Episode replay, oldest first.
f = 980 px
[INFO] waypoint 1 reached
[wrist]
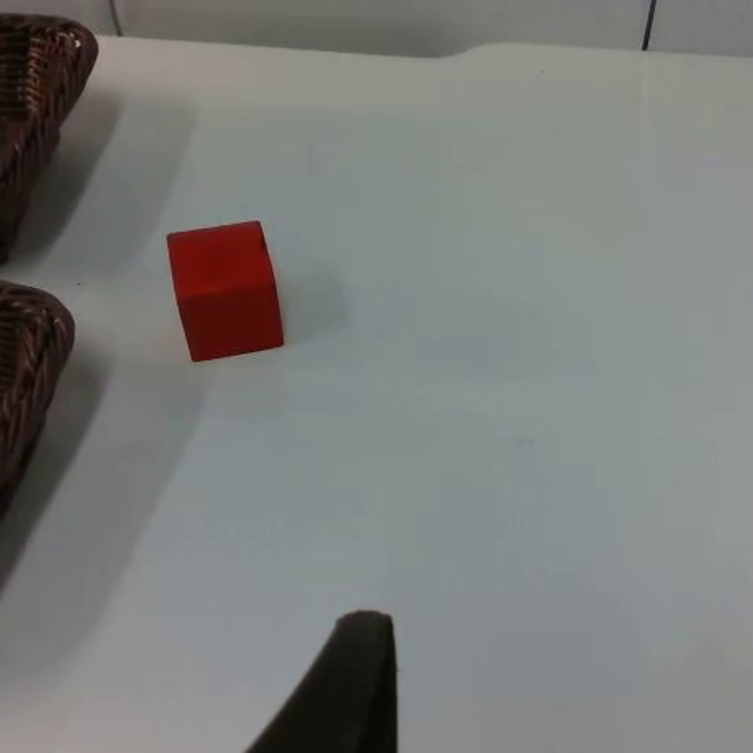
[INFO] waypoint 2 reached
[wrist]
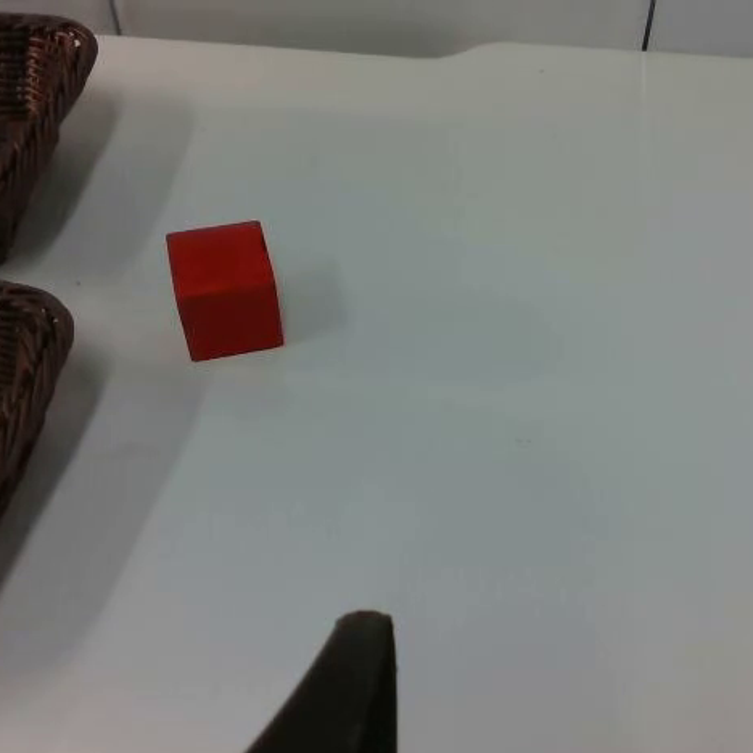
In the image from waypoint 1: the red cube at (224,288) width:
49 millimetres
